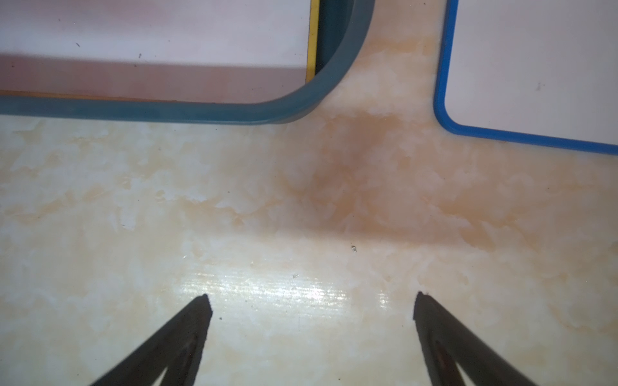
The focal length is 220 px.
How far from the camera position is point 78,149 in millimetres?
169

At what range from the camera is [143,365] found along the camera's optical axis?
64 millimetres

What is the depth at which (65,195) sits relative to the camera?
170 mm

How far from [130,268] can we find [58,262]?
0.195 feet

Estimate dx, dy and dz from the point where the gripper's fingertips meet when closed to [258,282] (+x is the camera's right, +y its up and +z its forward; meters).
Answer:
(-0.038, -0.016, 0.070)

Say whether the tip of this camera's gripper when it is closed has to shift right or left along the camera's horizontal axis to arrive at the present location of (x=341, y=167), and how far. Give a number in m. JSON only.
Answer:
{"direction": "right", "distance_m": 0.024}

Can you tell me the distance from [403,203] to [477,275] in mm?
74

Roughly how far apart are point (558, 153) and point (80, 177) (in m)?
0.36

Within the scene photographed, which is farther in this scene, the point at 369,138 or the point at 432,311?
the point at 369,138

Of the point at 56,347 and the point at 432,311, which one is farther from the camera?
the point at 56,347

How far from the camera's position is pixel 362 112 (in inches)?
6.23

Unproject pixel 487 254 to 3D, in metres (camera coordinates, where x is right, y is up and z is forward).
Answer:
(0.132, -0.045, 0.159)

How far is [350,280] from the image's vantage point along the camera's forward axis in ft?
0.53

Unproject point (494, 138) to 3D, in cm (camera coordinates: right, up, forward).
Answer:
(13.2, 3.3, 15.3)

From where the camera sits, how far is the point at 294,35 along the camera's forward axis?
15.4 centimetres

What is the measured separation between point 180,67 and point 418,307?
0.20 m

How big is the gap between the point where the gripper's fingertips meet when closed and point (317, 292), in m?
0.07

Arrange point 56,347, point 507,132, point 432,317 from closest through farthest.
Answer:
point 432,317, point 507,132, point 56,347

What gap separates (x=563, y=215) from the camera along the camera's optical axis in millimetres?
158

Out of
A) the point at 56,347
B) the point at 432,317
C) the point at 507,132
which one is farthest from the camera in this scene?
the point at 56,347

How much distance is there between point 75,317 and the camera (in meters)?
0.17

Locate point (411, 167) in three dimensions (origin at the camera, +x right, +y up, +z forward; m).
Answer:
(0.076, 0.015, 0.158)

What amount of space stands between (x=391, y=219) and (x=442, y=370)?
3.63 inches

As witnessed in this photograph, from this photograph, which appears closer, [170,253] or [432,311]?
[432,311]

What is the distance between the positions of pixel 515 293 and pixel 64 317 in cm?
35.0

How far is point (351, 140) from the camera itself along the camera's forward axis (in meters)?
0.16

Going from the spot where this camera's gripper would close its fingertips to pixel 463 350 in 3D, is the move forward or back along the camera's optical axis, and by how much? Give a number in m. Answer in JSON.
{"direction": "back", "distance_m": 0.032}
